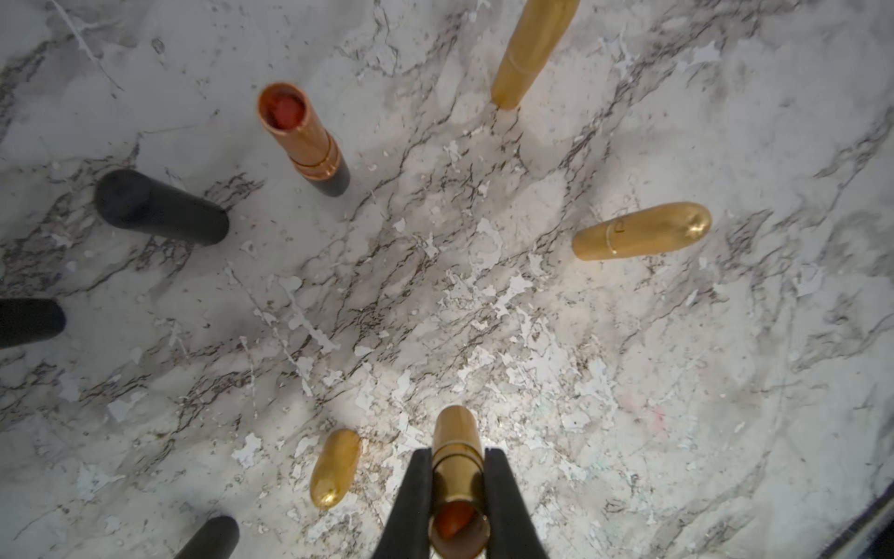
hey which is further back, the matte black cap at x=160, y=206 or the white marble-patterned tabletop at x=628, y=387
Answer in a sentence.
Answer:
Given the matte black cap at x=160, y=206 and the white marble-patterned tabletop at x=628, y=387, the farther one from the lens is the white marble-patterned tabletop.
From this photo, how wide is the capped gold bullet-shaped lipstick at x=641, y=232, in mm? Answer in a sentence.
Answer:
Edge to edge, the capped gold bullet-shaped lipstick at x=641, y=232 spans 18mm.
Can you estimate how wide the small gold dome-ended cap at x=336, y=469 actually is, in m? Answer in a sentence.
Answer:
Measured across, the small gold dome-ended cap at x=336, y=469 comes to 0.018m.
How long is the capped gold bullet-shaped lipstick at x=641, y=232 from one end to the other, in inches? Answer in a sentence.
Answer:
In the real world, the longest dimension of the capped gold bullet-shaped lipstick at x=641, y=232 is about 2.7in.
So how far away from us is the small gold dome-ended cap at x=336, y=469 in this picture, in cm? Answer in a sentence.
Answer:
Relative to the camera, the small gold dome-ended cap at x=336, y=469 sits at a depth of 13.7cm.
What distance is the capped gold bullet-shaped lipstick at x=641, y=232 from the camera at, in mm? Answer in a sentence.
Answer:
Looking through the camera, the capped gold bullet-shaped lipstick at x=641, y=232 is about 133mm away.
